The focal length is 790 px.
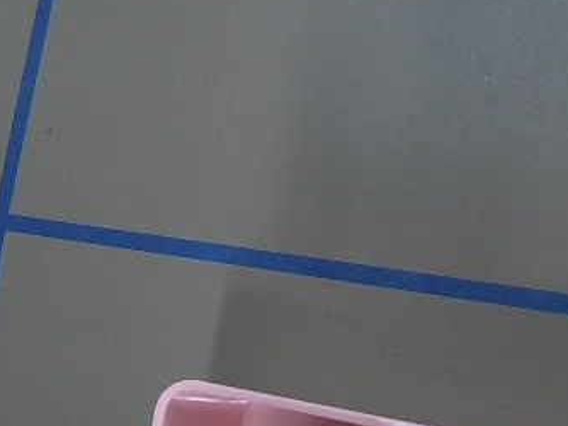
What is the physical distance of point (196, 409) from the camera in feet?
1.123

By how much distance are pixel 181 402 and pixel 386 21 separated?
0.234 meters

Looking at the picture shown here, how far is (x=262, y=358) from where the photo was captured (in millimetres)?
415

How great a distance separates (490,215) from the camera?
1.321 feet

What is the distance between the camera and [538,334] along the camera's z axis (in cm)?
38.7

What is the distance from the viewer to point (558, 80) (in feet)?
1.337

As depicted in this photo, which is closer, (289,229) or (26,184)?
(289,229)

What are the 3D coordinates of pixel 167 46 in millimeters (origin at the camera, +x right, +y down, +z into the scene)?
(-67, -95, 461)

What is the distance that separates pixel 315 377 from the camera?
1.335ft

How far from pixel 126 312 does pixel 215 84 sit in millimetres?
138

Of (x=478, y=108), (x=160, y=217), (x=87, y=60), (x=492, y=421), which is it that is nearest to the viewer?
(x=492, y=421)

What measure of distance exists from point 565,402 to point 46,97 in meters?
0.335

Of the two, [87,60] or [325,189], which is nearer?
[325,189]

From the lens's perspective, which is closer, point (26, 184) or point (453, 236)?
point (453, 236)

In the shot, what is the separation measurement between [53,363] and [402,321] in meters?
0.199

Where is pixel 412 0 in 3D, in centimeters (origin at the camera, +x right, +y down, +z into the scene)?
(6.9, -11.3, 43.3)

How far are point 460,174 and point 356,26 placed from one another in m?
0.100

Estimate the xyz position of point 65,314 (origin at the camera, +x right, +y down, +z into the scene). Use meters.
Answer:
(-0.125, 0.058, 0.446)

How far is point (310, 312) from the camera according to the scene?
0.414m

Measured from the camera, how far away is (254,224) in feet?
1.411

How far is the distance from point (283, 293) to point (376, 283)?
1.98 inches

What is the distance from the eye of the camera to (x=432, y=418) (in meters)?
0.390

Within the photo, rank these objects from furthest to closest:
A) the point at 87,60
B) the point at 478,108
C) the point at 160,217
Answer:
the point at 87,60 > the point at 160,217 > the point at 478,108
